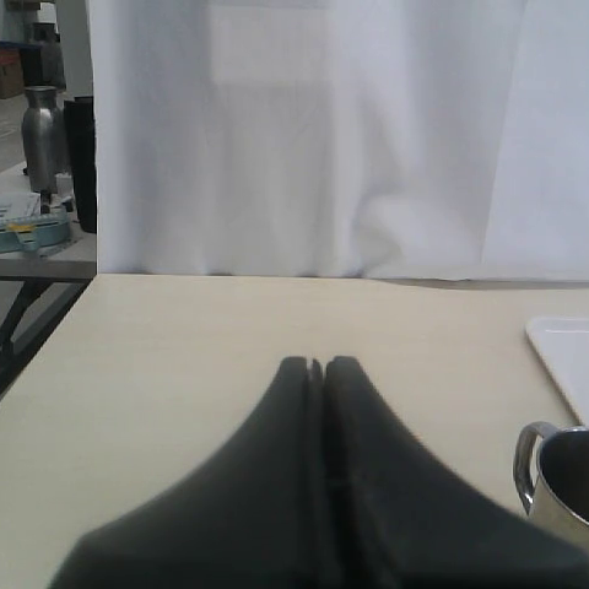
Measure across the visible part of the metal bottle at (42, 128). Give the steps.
Actual span ≈ 18.0 cm
Edge pixels: (37, 86), (50, 190)
Span in the image = √((50 − 37)² + (190 − 86)²) = 105 px
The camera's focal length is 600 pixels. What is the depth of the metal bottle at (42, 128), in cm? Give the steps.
Depth = focal length × actual span ÷ span in the image = 600 × 18.0 ÷ 105 = 102.9 cm
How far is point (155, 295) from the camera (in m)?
0.680
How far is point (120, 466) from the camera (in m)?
0.436
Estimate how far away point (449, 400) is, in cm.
51.4
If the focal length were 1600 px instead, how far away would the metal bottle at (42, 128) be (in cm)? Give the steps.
Depth = focal length × actual span ÷ span in the image = 1600 × 18.0 ÷ 105 = 274.3 cm
